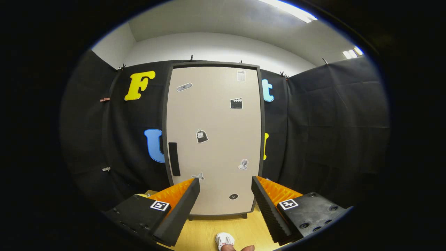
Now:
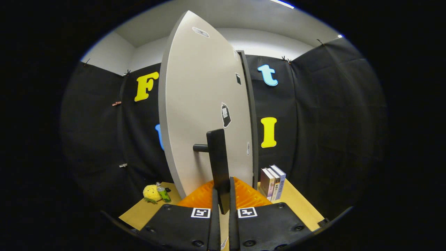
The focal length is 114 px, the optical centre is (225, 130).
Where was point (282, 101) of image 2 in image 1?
[274, 117]
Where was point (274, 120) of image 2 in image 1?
[267, 135]
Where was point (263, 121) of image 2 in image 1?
hidden
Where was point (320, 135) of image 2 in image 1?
[307, 151]
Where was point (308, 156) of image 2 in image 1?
[294, 169]
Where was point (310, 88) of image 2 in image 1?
[303, 106]
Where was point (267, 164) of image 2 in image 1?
hidden
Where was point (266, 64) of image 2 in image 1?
[265, 78]
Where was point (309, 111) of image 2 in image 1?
[299, 128]
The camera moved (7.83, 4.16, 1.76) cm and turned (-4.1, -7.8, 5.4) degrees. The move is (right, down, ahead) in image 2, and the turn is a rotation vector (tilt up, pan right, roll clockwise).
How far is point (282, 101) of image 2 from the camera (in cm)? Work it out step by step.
Match in image 1: (274, 117)
Lens distortion: too large to triangulate
Estimated depth: about 101.1 cm
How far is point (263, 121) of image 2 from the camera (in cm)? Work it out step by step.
Match in image 1: hidden, so can't triangulate
Estimated depth: about 99.9 cm
